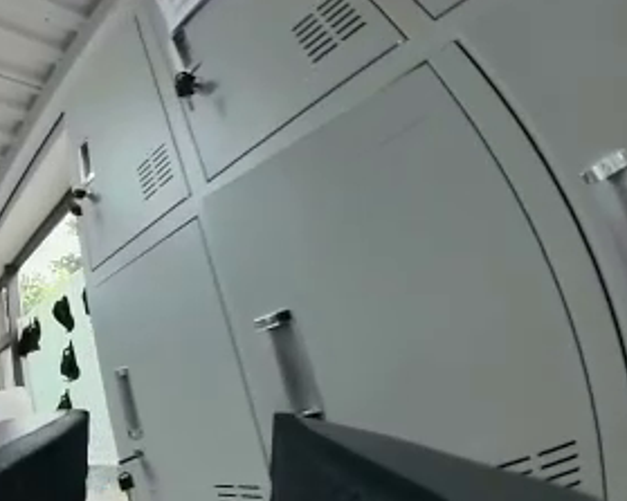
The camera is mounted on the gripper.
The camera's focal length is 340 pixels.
> What's the spatial distance between the lockers @ (x=428, y=266) and the spot at (x=360, y=194), in centimetres? Return JSON.
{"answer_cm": 8.4}
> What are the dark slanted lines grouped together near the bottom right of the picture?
They look like vent slots cut into a grey metal door.
> Are the camera and the lockers @ (x=428, y=266) less than 60 centimetres apart? Return JSON.
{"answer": true}
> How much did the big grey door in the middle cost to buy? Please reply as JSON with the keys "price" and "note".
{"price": null, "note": "The price can't be told from the photo."}
> Give me the range from the camera to the spot at (x=100, y=90). Measure in centimetres. Return JSON.
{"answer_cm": 52.6}
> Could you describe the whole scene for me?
The view is tilted and looks up at a bank of grey metal cabinets with vent slots, handles and keys in some of the locks. On the left is a bright opening with greenery outside and several dark objects against a pale surface. Dark shapes, probably parts of the gripper, poke in along the bottom edge.
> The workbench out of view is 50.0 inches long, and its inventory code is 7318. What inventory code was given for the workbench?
It is 7318.
